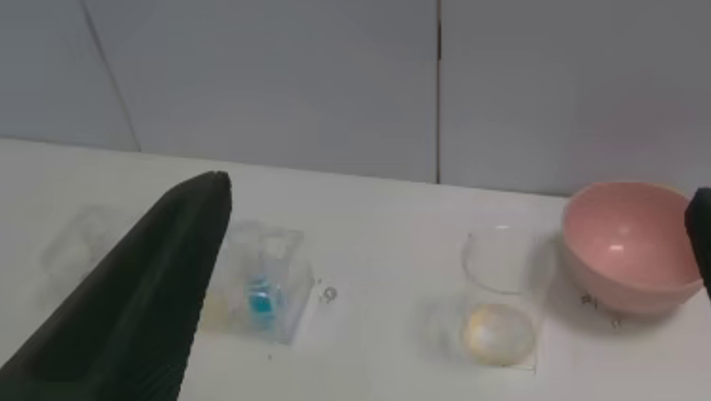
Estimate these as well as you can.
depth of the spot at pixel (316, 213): 72.5 cm
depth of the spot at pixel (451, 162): 71.8 cm
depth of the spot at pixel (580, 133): 64.9 cm
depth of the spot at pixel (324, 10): 63.5 cm
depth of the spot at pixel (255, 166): 80.1 cm
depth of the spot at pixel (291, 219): 72.0 cm
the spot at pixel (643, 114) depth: 61.6 cm
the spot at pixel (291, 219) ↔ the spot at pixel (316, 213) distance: 2.9 cm
